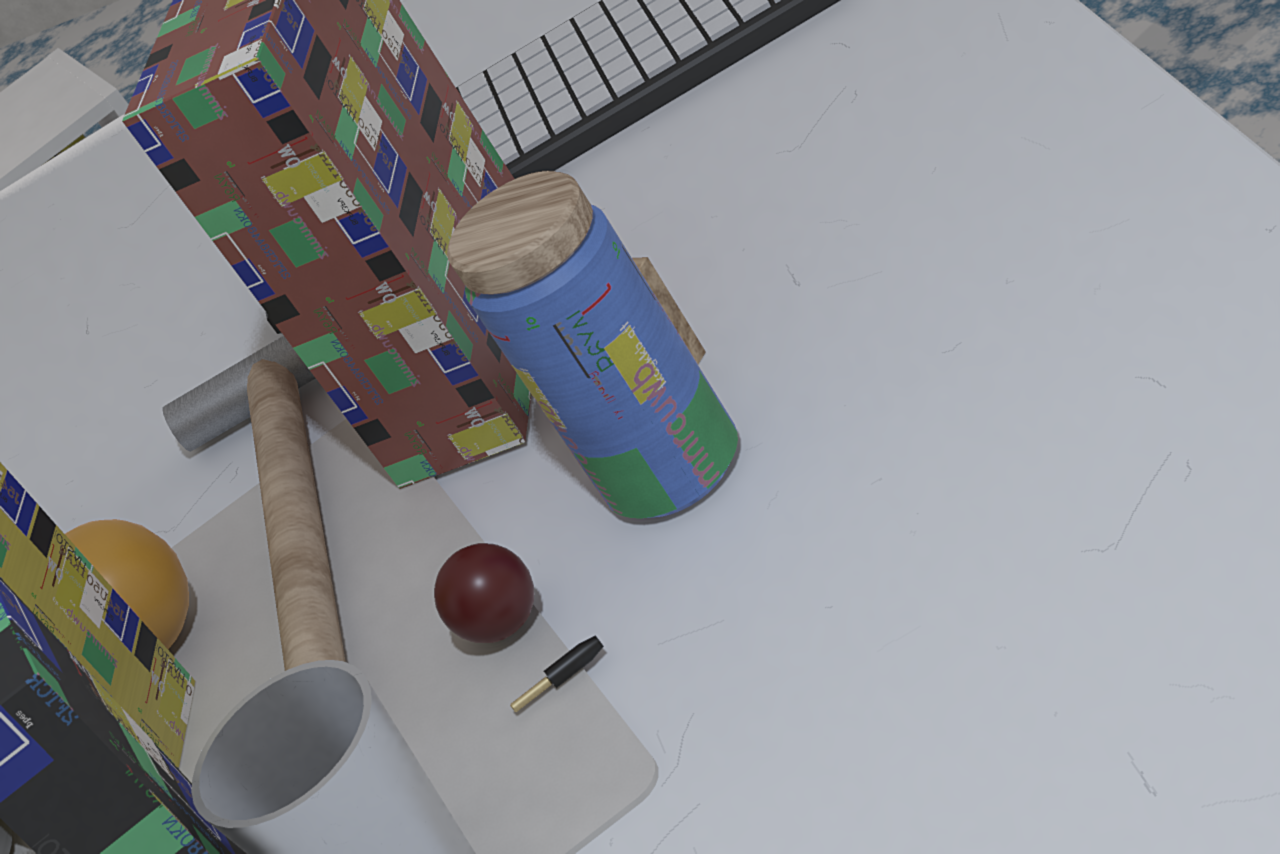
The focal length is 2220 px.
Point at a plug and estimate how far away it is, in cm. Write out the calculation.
Location: (562, 670)
Endpoints: (512, 708), (599, 641)
Span in pixels = √((599 − 512)² + (708 − 641)²) = 110 px
Actual span ≈ 4.2 cm
Depth = focal length × actual span / span in pixels = 2220 × 4.2 / 110 = 84.8 cm
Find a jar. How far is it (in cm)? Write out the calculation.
Location: (593, 345)
Endpoints: (491, 192), (700, 498)
Span in pixels = √((700 − 491)² + (498 − 192)²) = 371 px
Actual span ≈ 14.8 cm
Depth = focal length × actual span / span in pixels = 2220 × 14.8 / 371 = 88.6 cm
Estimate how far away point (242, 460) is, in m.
1.099
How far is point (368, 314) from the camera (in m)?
0.943
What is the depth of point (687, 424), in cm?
87.7
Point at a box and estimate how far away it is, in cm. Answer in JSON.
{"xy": [341, 208], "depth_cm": 90.9}
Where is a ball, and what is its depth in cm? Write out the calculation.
Location: (484, 593)
Endpoints: (434, 593), (533, 593)
Span in pixels = 533 − 434 = 99 px
Actual span ≈ 3.9 cm
Depth = focal length × actual span / span in pixels = 2220 × 3.9 / 99 = 87.5 cm
